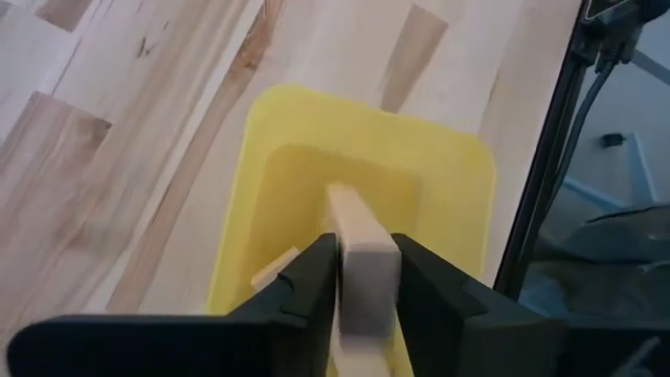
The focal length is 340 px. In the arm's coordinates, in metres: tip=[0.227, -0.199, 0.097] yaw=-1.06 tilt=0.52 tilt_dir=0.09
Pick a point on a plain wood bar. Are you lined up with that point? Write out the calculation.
Plain wood bar: pixel (356, 224)
Where the gripper would land: (315, 242)
Offset right in the image: about -0.005 m (measured in the arm's xy plane; from this camera angle, the point appears right of the landing spot)
Offset up in the image: about 0.007 m
Image right, in the arm's axes = (cos(yaw), sin(yaw)) = (cos(-1.06), sin(-1.06)) = (0.489, -0.872)
Image up, in the arm's axes = (-sin(yaw), cos(yaw)) = (0.872, 0.489)
Move = offset right * image right + offset up * image up = -0.005 * (0.489, -0.872) + 0.007 * (0.872, 0.489) = (0.004, 0.008) m
New position = tip + move = (0.227, -0.199) + (0.004, 0.008) = (0.231, -0.191) m
Distance to move = sqrt(0.004^2 + 0.008^2) = 0.009 m
Lined up (within 0.02 m)? 0.009 < 0.02, so yes
